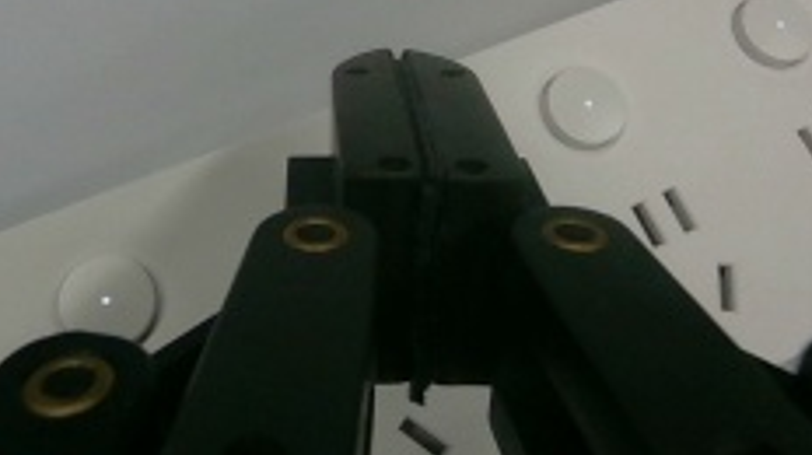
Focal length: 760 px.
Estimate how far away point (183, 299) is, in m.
0.115
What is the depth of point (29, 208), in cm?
14.8
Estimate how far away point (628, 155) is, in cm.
13.0
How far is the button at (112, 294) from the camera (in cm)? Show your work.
Physical size ≈ 1.5 cm
Edge pixels: (59, 284), (159, 304)
Size in pixels = √((159 − 59)² + (304 − 284)²) = 102 px
Depth = focal length × physical size / size in pixels = 760 × 1.5 / 102 = 11.2 cm
